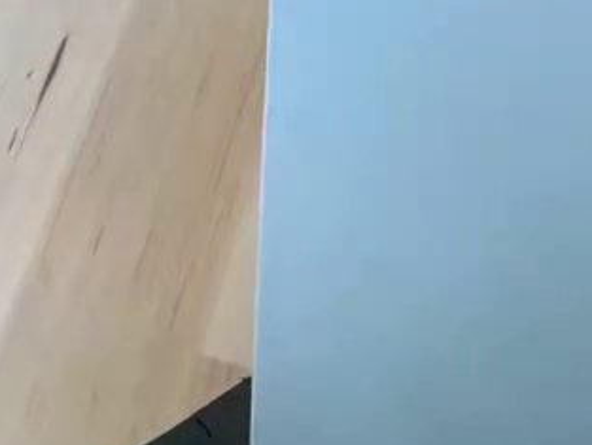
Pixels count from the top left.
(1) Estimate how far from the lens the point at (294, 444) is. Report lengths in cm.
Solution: about 6.5 centimetres
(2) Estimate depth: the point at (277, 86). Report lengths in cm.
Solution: about 8.0 centimetres
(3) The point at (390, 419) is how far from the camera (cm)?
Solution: about 6.4 centimetres
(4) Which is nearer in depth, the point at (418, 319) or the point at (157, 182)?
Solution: the point at (418, 319)
